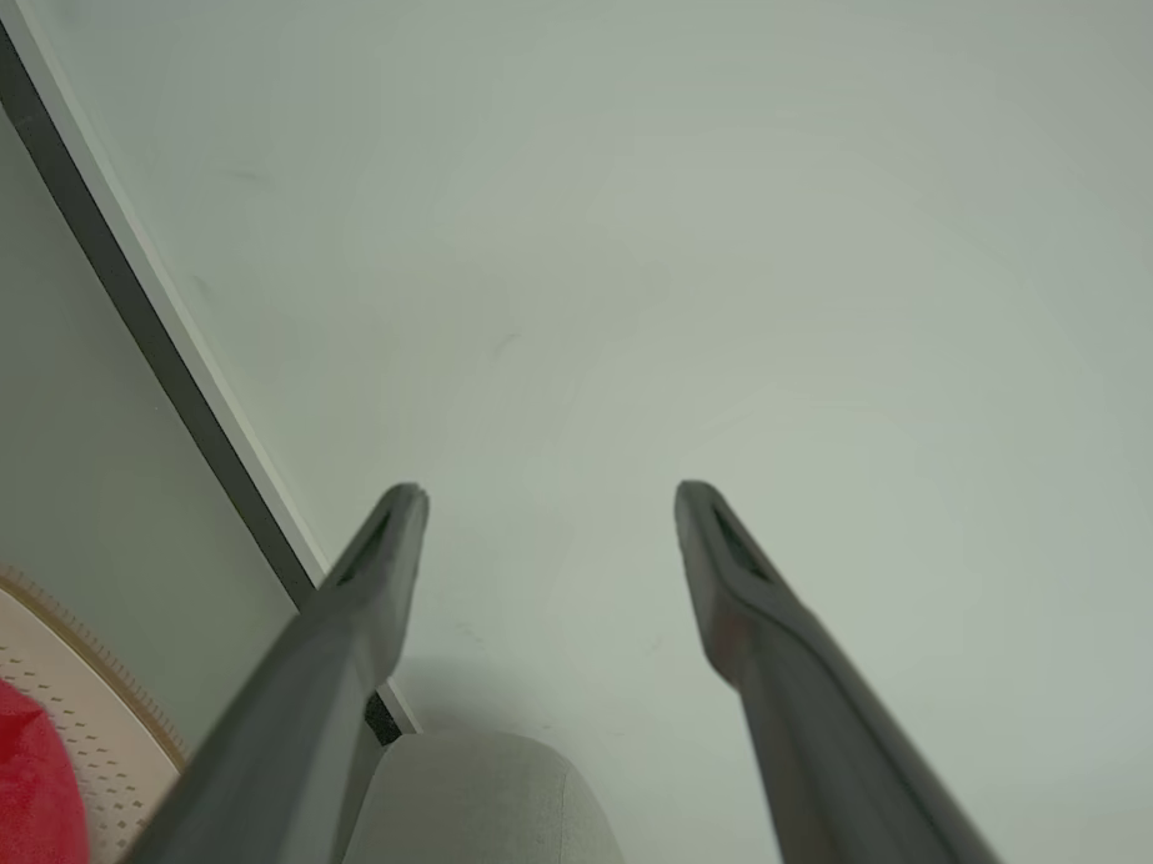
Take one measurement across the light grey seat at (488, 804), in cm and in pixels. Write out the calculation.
Actual size ≈ 25.8 cm
Edges: (364, 804), (597, 804)
Apparent size = 597 − 364 = 233 px
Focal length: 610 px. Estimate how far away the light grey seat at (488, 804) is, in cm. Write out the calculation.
Distance from the camera = focal length × actual size ÷ apparent size = 610 × 25.8 ÷ 233 = 67.5 cm
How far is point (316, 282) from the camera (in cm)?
58.2
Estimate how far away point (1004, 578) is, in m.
0.67
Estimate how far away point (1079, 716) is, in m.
0.75
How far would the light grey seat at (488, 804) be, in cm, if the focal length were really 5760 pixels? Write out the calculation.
Distance from the camera = focal length × actual size ÷ apparent size = 5760 × 25.8 ÷ 233 = 637.8 cm
